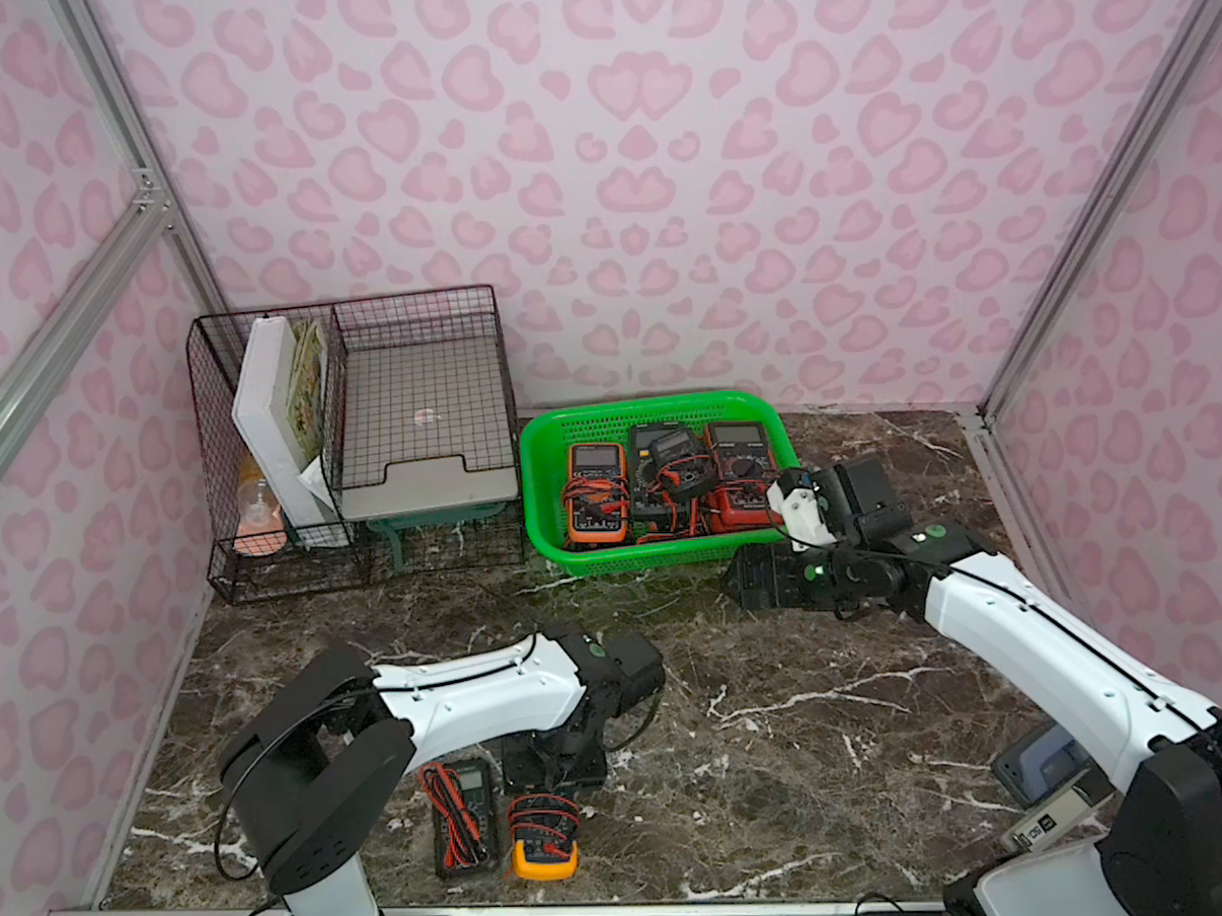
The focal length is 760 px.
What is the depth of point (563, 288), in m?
1.093
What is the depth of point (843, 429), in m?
1.218
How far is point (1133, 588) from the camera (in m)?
0.970
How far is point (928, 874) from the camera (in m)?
0.803
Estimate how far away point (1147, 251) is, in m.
0.942
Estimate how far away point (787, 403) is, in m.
1.259
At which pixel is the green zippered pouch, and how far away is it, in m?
(428, 428), 0.934 m
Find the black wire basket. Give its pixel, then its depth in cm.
(307, 420), 97.6 cm
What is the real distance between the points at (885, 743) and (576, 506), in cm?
47.2
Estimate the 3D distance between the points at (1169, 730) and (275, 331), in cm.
96.3
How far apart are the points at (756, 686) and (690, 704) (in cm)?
8.6
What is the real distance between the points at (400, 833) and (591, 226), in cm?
78.4
